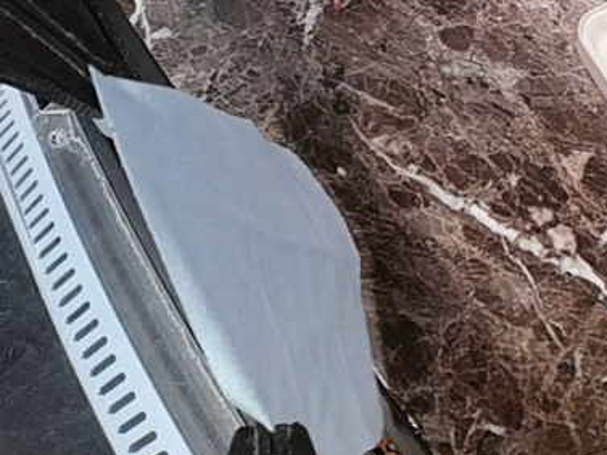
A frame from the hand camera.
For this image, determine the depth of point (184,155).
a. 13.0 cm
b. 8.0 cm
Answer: a.
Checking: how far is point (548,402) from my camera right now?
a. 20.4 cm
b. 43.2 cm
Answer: a.
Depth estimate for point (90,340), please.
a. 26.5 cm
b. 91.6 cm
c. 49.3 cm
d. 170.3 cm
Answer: a.
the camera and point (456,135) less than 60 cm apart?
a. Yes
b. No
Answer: a.
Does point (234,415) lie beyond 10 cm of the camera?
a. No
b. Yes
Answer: b.
